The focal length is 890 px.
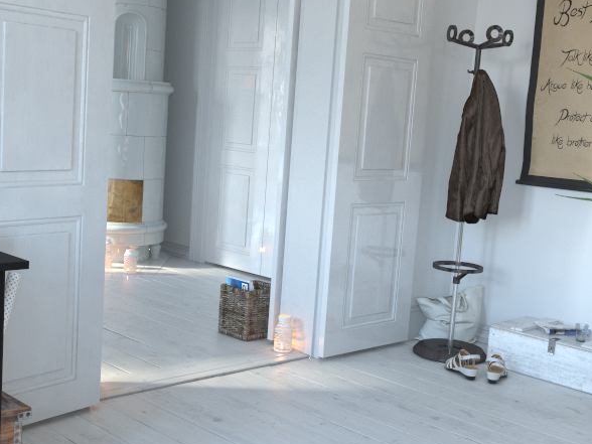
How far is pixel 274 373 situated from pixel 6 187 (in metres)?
1.65

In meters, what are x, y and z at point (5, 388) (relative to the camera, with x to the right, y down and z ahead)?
(-1.02, 0.58, 3.07)

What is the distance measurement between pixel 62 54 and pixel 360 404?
6.09 feet

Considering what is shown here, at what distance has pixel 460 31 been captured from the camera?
4.91 meters

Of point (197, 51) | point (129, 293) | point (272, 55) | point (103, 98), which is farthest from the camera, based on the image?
point (197, 51)

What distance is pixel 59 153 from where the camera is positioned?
312 cm

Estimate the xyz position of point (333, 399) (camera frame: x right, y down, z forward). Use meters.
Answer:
(0.16, 0.75, 3.79)

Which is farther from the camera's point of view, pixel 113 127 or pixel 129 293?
pixel 113 127

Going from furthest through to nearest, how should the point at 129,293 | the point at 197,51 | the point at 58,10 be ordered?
the point at 197,51 → the point at 129,293 → the point at 58,10

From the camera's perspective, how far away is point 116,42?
20.9ft

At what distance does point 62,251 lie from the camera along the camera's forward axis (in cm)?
319

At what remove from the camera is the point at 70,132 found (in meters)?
3.15

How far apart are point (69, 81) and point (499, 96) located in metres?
2.61

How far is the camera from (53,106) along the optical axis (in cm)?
308

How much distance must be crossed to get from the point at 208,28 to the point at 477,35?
7.73 feet

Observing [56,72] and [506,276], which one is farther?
[506,276]

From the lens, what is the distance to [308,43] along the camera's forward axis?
4337 mm

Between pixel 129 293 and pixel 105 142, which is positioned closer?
pixel 105 142

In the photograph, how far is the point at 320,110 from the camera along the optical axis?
430 cm

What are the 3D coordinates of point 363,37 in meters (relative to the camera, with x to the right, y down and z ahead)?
(0.32, -0.87, 4.23)

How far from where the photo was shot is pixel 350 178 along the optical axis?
430cm

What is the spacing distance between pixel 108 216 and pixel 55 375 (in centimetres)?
326

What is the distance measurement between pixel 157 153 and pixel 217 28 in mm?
1020
